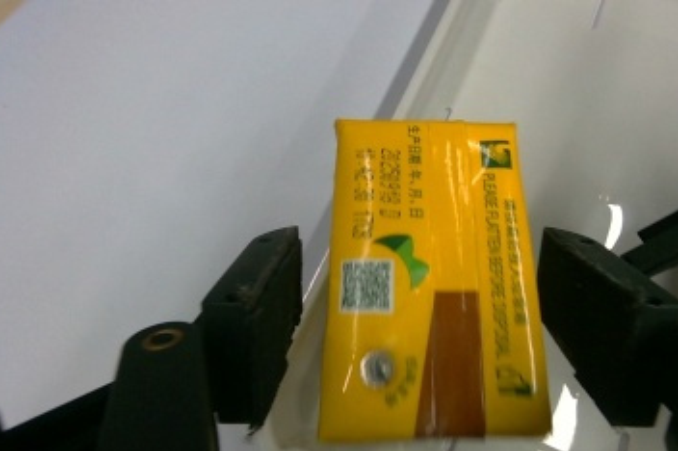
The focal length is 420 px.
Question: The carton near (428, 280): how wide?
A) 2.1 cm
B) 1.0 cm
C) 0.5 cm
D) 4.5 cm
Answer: D

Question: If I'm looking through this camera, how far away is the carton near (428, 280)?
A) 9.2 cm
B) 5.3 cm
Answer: A

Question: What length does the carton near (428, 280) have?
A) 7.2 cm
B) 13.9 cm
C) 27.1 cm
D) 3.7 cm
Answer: A

